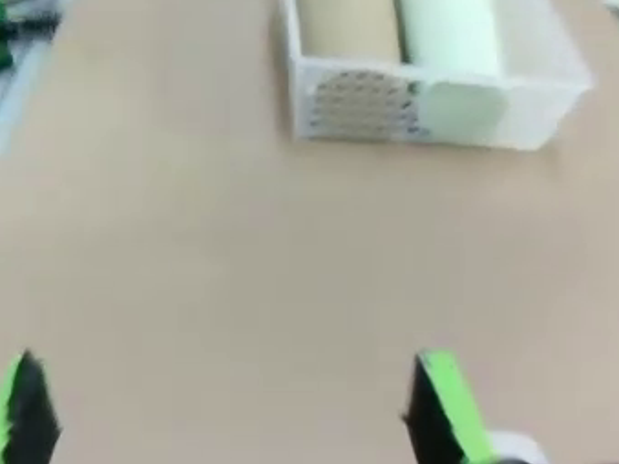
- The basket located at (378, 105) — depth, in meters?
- 0.428 m
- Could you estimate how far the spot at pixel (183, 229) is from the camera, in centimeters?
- 38.3 cm
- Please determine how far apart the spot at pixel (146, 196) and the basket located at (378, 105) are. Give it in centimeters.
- 16.1 cm
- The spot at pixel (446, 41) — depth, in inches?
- 17.5 in
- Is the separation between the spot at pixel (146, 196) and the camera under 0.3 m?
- no
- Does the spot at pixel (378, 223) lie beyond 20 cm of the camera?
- yes
